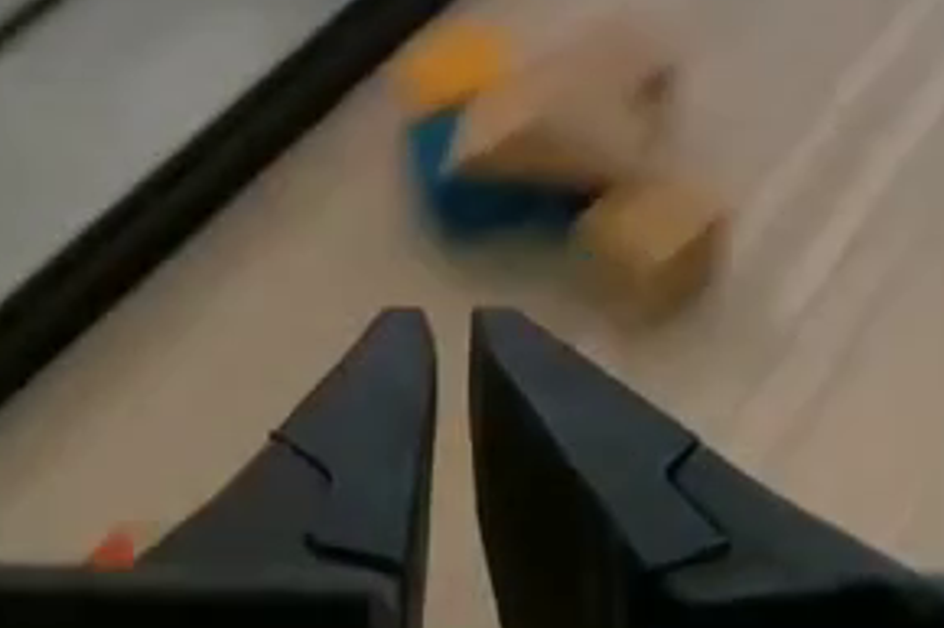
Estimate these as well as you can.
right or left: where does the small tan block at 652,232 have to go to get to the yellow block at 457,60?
Left.
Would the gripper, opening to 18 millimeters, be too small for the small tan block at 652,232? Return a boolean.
True
